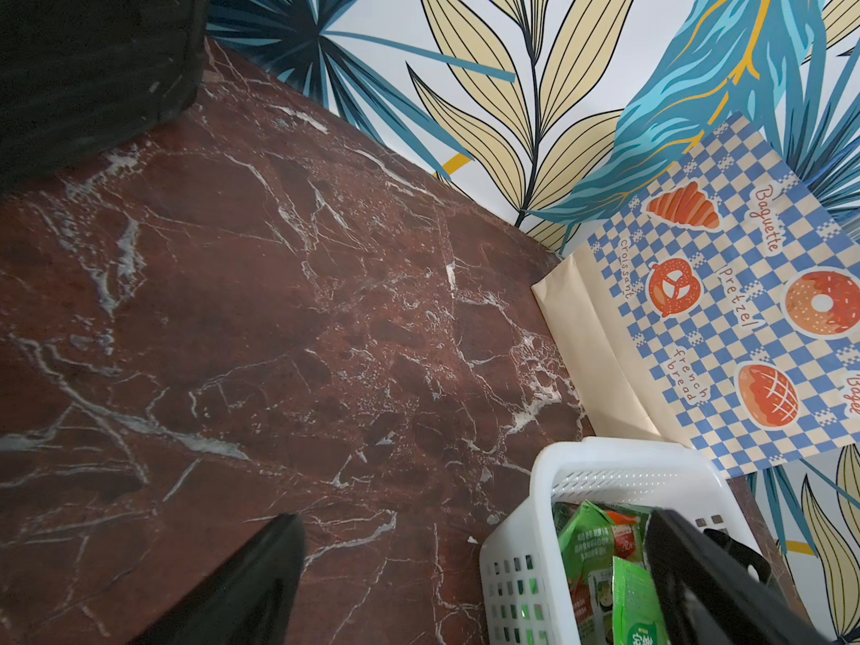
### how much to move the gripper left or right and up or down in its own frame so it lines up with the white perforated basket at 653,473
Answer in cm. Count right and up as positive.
[+14.7, -15.2]

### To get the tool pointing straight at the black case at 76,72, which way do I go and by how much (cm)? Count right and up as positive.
[-19.9, +11.1]

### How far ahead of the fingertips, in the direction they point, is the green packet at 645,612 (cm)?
4.9

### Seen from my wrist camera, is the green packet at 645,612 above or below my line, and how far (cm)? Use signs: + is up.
-14.0

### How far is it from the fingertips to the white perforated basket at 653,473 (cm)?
26.0

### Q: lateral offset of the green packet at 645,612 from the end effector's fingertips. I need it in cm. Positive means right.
+9.6

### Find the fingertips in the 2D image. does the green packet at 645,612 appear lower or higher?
lower

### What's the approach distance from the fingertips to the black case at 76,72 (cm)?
15.1

